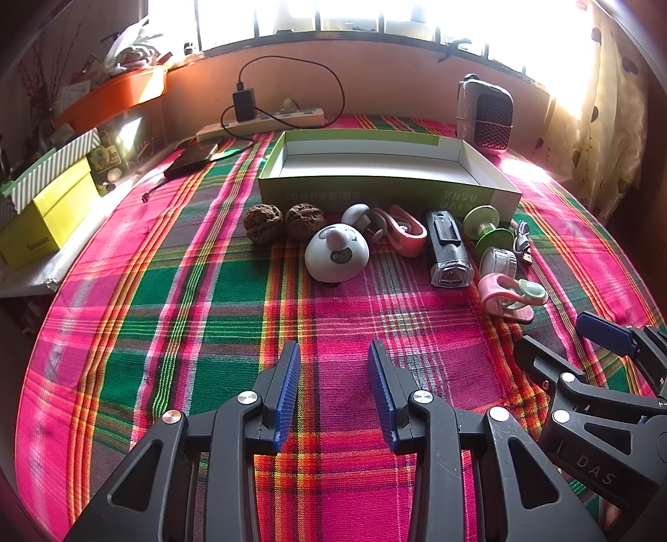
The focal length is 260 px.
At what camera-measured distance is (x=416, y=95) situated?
47.0 centimetres

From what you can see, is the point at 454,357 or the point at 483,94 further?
the point at 483,94

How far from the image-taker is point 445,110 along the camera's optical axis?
492 mm

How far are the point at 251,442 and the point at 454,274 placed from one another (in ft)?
0.460

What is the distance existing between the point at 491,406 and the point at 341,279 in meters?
0.113

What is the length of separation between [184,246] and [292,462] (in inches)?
7.25

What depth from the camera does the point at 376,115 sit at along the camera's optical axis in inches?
20.09

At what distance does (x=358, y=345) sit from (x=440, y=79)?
64.7 centimetres

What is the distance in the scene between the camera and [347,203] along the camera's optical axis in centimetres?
20.6

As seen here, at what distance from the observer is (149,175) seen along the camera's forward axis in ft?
1.067

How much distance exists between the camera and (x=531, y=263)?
0.166 meters

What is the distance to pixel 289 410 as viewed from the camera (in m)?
0.082

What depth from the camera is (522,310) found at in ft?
0.455

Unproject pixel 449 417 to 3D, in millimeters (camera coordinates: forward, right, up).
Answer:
(65, 35, -41)

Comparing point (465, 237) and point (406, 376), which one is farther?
point (465, 237)

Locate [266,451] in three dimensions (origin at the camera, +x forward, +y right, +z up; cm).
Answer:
(6.3, -2.0, -5.0)

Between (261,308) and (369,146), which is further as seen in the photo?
(369,146)

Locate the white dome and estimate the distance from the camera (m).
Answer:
(337,257), 0.151 m
